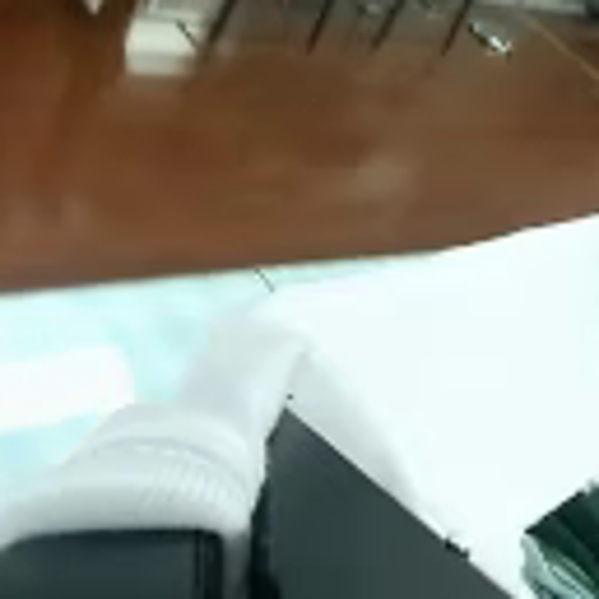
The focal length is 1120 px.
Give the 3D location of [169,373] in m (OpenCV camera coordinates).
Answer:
(-0.123, 0.071, 1.057)

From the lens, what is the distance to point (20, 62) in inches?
96.14

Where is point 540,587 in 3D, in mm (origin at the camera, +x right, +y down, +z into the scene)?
(226, 271, 1070)

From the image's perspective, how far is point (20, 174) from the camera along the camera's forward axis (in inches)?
84.01

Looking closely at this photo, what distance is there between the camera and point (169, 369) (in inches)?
41.78

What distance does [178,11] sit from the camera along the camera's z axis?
9.949 feet

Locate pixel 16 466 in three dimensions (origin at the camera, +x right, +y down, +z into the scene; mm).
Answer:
(-226, 134, 887)

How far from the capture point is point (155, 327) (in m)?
1.098

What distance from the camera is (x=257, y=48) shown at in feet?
10.060

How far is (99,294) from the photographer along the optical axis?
109.6cm

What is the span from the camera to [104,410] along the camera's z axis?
0.979 metres

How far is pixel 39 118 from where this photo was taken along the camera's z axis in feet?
7.569
